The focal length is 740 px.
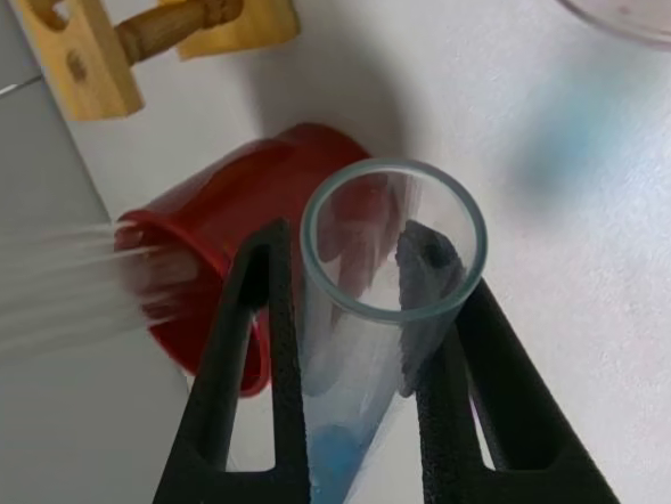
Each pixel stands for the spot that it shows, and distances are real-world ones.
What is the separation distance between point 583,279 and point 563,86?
0.233 ft

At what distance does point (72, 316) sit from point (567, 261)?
17.0 centimetres

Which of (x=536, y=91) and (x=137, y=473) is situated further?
(x=137, y=473)

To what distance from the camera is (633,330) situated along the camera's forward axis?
26.1 cm

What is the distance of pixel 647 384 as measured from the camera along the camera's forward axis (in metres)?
0.270

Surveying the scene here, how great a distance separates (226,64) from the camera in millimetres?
321

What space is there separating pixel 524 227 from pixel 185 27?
0.140 meters

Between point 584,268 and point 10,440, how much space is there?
35.8 centimetres

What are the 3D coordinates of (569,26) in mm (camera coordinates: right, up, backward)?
(67, 65, -219)

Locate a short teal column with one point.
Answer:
(329, 469)

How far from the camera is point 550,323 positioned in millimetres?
284

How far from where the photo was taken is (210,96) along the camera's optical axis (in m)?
0.341

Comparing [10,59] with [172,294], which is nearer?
[172,294]

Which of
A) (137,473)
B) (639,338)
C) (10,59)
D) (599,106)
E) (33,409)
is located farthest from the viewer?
(137,473)

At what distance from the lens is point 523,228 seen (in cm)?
26.9

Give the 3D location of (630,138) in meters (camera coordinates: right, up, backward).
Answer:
(0.088, 0.034, -0.226)

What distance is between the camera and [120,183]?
44.1 cm

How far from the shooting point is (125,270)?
25.1cm
